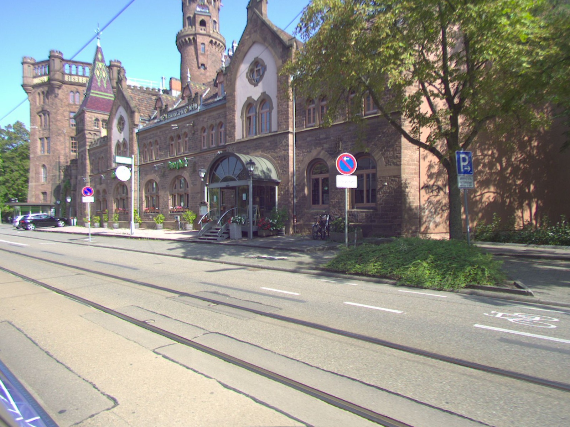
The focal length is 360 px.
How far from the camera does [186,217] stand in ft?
79.6

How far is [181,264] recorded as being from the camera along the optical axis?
462 inches

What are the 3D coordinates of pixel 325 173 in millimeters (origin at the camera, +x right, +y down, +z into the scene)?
(2355, -2261, 20781)

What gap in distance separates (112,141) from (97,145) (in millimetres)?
4203

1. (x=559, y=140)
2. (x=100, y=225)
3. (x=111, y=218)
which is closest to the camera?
(x=559, y=140)

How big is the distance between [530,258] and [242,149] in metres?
14.7

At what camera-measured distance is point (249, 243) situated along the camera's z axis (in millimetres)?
15760

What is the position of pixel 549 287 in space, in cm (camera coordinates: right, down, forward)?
(535, 146, 719)

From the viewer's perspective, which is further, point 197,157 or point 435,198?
point 197,157

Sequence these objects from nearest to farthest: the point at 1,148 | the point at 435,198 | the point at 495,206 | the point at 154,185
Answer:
the point at 435,198
the point at 495,206
the point at 154,185
the point at 1,148

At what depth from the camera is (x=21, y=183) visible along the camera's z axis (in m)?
73.0

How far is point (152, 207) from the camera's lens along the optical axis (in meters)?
29.0

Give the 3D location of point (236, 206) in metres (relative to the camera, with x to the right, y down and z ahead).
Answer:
(-2.85, -0.40, 20.95)

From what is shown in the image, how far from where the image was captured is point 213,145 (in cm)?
2332

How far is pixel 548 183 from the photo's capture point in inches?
723

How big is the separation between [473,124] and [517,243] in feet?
20.0

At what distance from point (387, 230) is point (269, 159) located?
7.43 m

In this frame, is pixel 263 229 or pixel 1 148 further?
pixel 1 148

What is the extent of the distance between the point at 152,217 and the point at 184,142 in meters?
6.76

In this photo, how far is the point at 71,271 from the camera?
989cm

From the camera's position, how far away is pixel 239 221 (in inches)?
675

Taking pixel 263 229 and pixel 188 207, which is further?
pixel 188 207

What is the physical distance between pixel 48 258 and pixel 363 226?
12790mm
